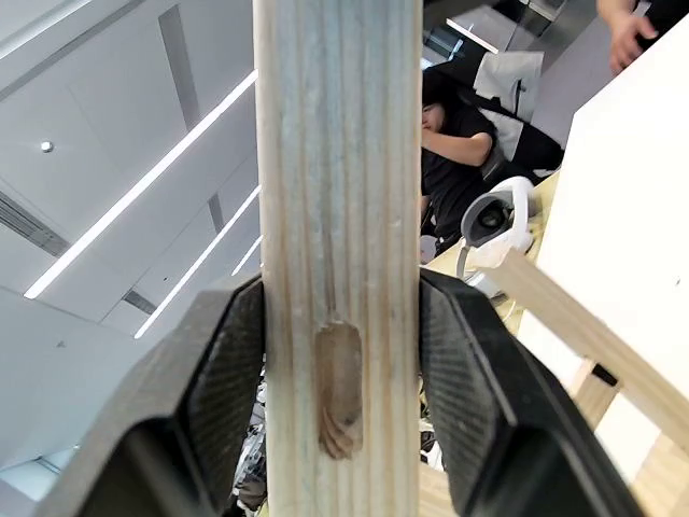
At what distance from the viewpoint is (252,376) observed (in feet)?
0.250

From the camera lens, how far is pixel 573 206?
1.948 ft

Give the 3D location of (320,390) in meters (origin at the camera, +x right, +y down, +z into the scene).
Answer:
(-0.006, 0.033, 0.086)

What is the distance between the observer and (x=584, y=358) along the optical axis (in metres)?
0.215

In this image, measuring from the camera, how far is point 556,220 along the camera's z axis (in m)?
0.618

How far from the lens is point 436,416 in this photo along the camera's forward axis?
7.4cm

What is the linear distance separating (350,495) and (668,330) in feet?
1.337

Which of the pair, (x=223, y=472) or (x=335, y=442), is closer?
(x=223, y=472)

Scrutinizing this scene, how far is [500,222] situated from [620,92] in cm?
32.8

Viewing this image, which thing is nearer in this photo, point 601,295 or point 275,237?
point 275,237

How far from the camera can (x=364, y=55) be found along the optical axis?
82mm

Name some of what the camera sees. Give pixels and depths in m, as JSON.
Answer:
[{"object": "loose wooden leg", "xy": [339, 163], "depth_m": 0.082}]

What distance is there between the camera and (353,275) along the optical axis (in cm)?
8.1

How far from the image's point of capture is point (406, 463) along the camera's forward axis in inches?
3.41

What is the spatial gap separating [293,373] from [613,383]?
0.232m

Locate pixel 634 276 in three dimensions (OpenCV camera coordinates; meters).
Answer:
(0.357, 0.012, 0.398)

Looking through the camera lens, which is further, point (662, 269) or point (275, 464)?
point (662, 269)
